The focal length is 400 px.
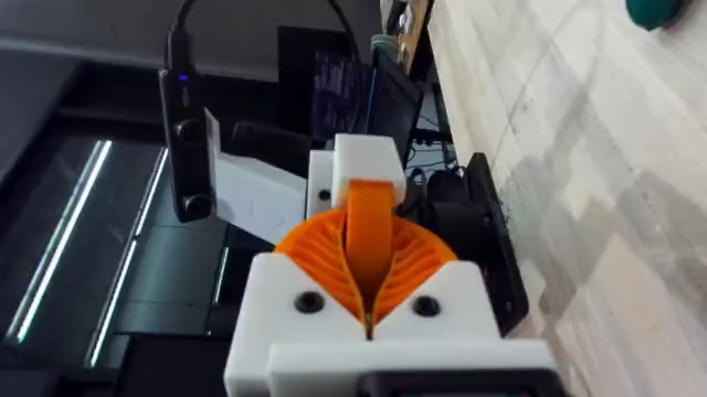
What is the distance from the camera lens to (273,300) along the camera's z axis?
12.7 cm

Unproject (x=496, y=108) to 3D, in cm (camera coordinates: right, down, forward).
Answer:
(15.3, -9.3, 44.9)

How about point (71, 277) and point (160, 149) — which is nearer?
point (71, 277)

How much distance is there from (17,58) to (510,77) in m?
4.001

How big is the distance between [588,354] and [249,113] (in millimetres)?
3348

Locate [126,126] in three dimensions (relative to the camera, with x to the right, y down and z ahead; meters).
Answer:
(-1.829, -0.522, 3.185)

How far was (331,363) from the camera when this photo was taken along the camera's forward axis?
0.318ft

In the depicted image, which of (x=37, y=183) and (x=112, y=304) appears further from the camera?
(x=37, y=183)

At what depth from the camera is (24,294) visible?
7.973 ft

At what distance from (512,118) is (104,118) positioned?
11.367 ft

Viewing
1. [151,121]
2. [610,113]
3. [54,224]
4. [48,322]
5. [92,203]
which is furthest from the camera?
[151,121]

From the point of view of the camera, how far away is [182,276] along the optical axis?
2893mm

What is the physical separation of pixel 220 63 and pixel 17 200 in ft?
5.549

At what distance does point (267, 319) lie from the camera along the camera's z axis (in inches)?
4.70

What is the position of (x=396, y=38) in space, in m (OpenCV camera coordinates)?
(0.147, -0.607, 1.586)

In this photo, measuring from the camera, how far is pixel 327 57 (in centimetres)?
112.1

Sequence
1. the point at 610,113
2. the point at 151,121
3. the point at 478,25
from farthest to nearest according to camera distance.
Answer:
the point at 151,121, the point at 478,25, the point at 610,113

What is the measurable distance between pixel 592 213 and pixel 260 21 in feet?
10.127

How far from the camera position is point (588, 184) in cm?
28.5

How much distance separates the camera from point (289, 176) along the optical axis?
297 millimetres

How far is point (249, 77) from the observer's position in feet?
10.989

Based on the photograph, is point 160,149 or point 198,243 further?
point 160,149

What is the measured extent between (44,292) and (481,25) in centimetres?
304.2
